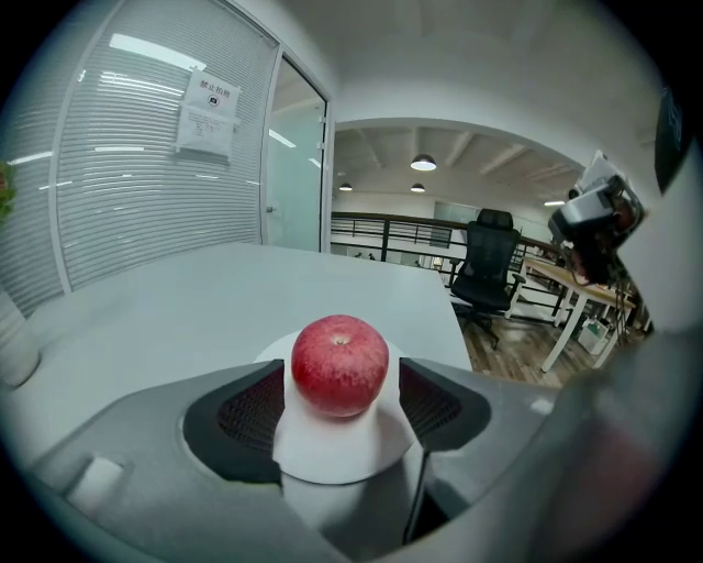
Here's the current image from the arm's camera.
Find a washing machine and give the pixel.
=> no washing machine visible
